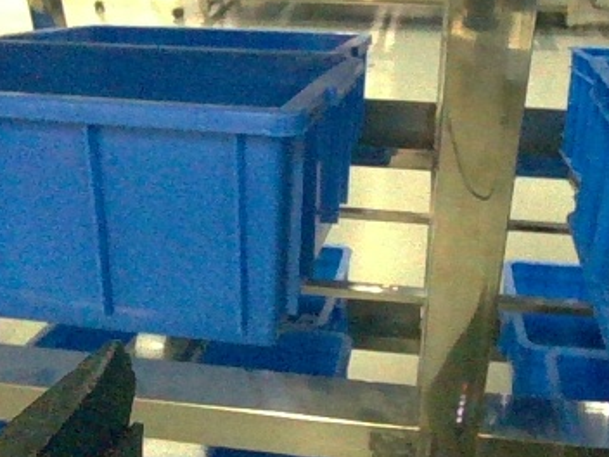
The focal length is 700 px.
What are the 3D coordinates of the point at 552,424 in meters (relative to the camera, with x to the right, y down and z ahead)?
(0.159, 0.126, 0.439)

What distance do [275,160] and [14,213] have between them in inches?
7.62

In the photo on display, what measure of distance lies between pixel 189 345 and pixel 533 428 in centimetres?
25.2

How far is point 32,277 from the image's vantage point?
526mm

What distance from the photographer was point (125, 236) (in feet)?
1.626

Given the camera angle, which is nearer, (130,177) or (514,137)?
(514,137)

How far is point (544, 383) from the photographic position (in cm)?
85.6

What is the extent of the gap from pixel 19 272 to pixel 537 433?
1.235ft

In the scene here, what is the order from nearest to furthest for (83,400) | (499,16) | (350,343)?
1. (83,400)
2. (499,16)
3. (350,343)

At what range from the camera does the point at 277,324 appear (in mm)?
506

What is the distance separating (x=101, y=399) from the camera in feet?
0.300

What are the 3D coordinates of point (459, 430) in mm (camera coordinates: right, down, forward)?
(97, 126, 432)

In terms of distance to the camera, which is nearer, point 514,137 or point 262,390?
point 514,137

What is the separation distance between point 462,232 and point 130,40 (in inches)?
34.21

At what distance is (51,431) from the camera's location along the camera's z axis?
3.21 inches

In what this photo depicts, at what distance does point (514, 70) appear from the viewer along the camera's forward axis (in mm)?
312

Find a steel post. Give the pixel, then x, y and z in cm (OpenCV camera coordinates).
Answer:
(481,177), at (8.8, -2.5, 34.1)

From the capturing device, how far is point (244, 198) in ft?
1.530
